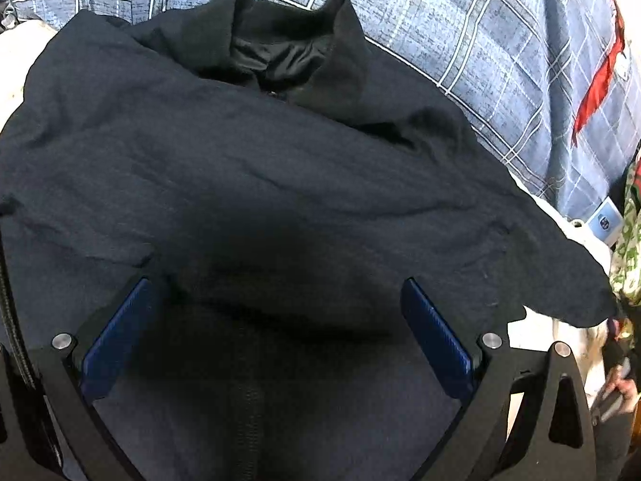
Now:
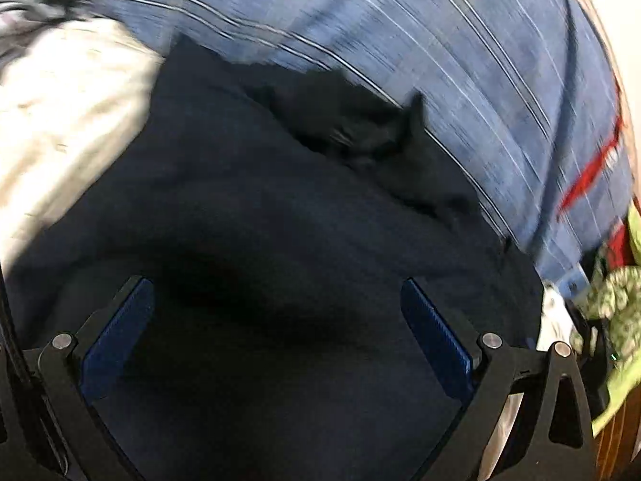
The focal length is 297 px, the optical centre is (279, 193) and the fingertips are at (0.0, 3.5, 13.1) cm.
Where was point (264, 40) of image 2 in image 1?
out of view
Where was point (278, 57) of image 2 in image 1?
[176, 2]
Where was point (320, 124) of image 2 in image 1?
[217, 51]
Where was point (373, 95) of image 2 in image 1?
[284, 8]
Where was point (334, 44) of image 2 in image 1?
out of view
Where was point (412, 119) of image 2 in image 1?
[335, 20]
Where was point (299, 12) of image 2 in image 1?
out of view
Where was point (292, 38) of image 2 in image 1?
out of view
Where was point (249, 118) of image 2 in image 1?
[147, 68]
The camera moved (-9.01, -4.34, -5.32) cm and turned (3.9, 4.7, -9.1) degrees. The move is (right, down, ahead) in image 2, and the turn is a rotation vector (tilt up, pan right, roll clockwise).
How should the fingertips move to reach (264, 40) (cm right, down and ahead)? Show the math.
Same point in image 1: out of view, so can't triangulate
Depth by eye ≈ 28.4 cm
Right of the camera ≈ -1.6 cm
Down from the camera ≈ -16.1 cm
Offset = (right, down, depth) − fingertips = (-1.6, -16.1, 28.4) − (0.0, 3.5, 13.1) = (-1.6, -19.6, 15.3) cm
Would closing now pinch that exact spot? no
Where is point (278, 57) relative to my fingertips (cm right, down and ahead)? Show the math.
Same point in image 1: (176, 2)
Lens distortion: too large to triangulate
Depth by eye ≈ 29.5 cm
Right of the camera ≈ -0.1 cm
Down from the camera ≈ -14.6 cm
Offset = (right, down, depth) − fingertips = (-0.1, -14.6, 29.5) − (0.0, 3.5, 13.1) = (-0.1, -18.1, 16.4) cm
Would closing now pinch that exact spot? no
